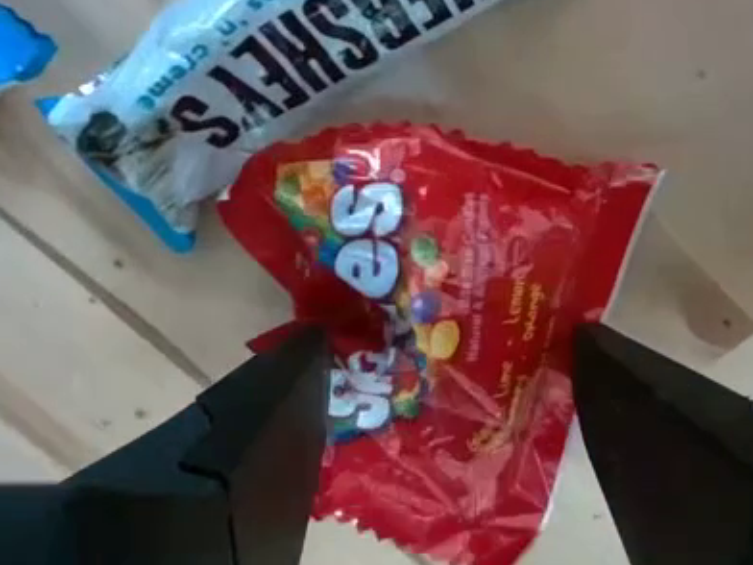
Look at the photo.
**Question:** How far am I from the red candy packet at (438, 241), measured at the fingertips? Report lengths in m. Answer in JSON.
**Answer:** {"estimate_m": 0.026}

